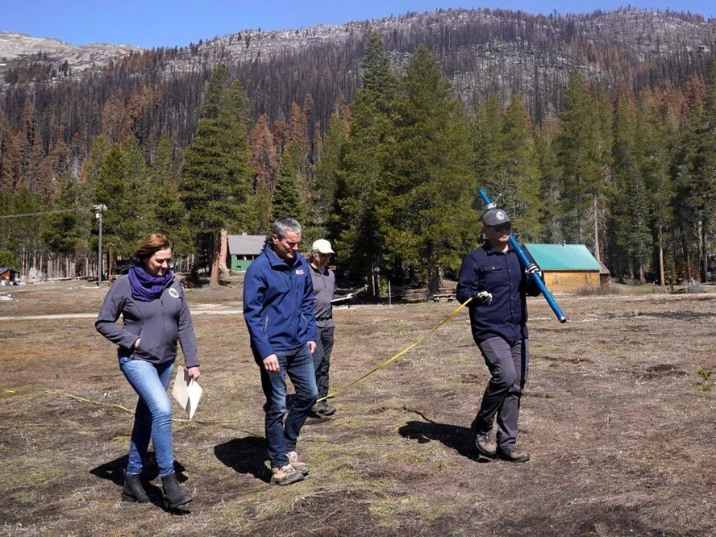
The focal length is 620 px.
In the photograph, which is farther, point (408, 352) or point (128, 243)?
point (128, 243)

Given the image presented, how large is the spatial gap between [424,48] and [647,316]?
2276 cm

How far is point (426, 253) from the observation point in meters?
33.2

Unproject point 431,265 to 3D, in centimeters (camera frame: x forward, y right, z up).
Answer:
(3349, 401, 15)

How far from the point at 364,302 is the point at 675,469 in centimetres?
3306

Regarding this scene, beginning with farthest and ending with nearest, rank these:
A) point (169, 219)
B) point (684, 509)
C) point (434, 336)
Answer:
point (169, 219), point (434, 336), point (684, 509)

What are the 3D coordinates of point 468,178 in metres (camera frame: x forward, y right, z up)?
(32.80, 5.90, 4.78)

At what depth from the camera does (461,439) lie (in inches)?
247

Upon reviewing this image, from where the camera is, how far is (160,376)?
494 centimetres

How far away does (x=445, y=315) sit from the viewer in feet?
76.5

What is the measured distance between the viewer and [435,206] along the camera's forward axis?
33.0 metres

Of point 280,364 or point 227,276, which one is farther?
point 227,276

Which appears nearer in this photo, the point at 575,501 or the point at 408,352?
the point at 575,501

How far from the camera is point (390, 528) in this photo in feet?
13.3

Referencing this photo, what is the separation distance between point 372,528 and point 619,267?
74511 millimetres

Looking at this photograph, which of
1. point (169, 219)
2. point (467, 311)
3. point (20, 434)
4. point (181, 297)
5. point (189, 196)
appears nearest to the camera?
point (181, 297)

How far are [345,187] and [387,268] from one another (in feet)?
19.6

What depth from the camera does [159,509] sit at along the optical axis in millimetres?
4702

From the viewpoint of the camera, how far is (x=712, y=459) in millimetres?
5072

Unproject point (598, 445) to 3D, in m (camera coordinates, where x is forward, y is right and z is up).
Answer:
(5.68, 2.23, -1.64)

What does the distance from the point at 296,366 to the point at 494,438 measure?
2160mm

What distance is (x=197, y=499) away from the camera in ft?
16.1

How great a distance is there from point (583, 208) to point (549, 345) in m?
49.0
